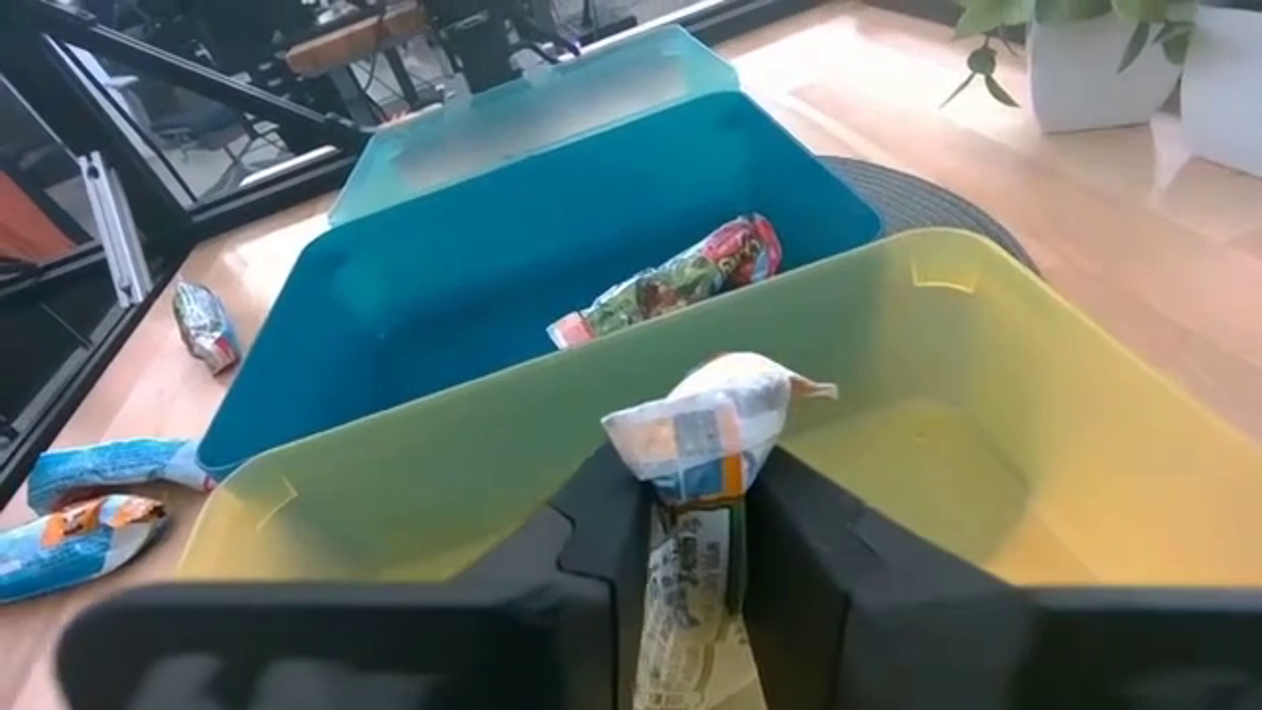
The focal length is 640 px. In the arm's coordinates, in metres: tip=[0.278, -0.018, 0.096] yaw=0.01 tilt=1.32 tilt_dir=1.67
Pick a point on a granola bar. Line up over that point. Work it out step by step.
Granola bar: at (695, 444)
Where the gripper would land: below the picture
Error right in the picture: about 0.005 m
Error up in the picture: about -0.022 m (measured parallel to the ground, though from here the point appears above the landing spot)
Picture right, in the arm's axes = (cos(yaw), sin(yaw)) = (cos(0.01), sin(0.01)) = (1.000, 0.010)
Picture up, in the arm's axes = (-sin(yaw), cos(yaw)) = (-0.010, 1.000)
Move = error right * picture right + error up * picture up = 0.005 * (1.000, 0.010) + (-0.022) * (-0.010, 1.000) = (0.005, -0.022) m
Goal = tip + move = (0.278, -0.018) + (0.005, -0.022) = (0.283, -0.040) m
Distance to move = sqrt(0.005^2 + (-0.022)^2) = 0.023 m
Lined up to begin with (within 0.02 m)? 0.023 >= 0.02, so no
